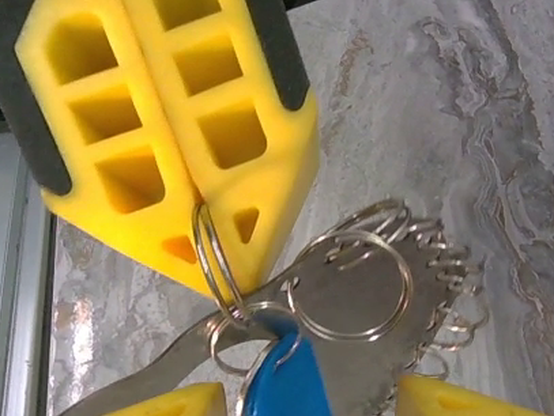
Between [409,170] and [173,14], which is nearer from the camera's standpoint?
[173,14]

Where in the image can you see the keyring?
[213, 260]

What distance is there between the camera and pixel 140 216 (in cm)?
9.4

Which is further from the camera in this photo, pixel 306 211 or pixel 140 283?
pixel 306 211

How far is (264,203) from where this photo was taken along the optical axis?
0.095 meters

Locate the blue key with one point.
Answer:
(285, 409)

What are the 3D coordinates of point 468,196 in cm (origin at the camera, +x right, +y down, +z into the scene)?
(11.8, -0.7, 32.1)

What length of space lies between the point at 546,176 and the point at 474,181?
0.048m

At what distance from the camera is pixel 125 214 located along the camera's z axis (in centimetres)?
9.4

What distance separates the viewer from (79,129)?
93 mm

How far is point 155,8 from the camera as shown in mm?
90

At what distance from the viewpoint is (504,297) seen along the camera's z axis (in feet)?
0.938

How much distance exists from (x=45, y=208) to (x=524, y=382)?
0.928 feet

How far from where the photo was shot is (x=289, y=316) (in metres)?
0.104

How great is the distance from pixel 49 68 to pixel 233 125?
0.105 feet

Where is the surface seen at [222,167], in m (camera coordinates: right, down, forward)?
(-0.010, -0.007, 0.097)

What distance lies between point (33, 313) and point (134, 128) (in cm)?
22.3

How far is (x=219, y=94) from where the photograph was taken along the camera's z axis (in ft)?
0.302
